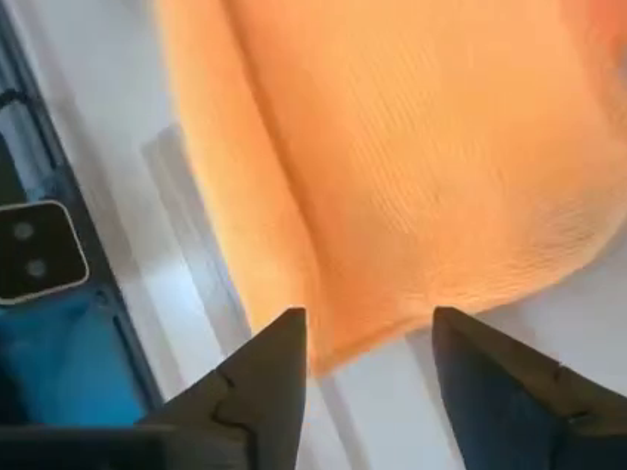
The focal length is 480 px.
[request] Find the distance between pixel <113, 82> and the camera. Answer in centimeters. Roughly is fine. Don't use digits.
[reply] Twenty-three centimetres.
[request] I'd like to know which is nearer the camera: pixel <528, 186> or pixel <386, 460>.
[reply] Pixel <528, 186>.
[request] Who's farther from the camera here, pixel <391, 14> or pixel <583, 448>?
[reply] Pixel <391, 14>.
